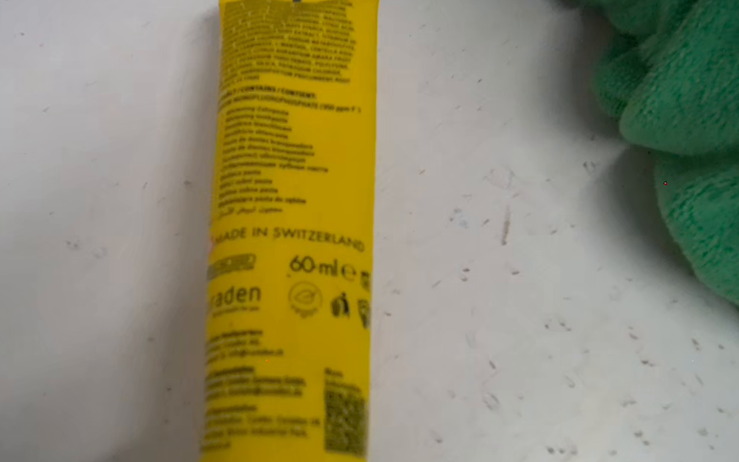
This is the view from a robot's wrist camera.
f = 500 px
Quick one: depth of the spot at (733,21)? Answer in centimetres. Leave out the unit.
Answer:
13.0
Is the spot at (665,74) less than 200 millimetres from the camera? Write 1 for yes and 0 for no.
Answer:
1
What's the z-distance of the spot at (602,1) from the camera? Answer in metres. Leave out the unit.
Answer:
0.163
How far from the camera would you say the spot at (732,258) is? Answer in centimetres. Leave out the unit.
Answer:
13.4
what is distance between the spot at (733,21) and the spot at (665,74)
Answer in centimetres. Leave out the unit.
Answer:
1.5
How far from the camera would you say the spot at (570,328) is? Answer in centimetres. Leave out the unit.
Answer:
13.9
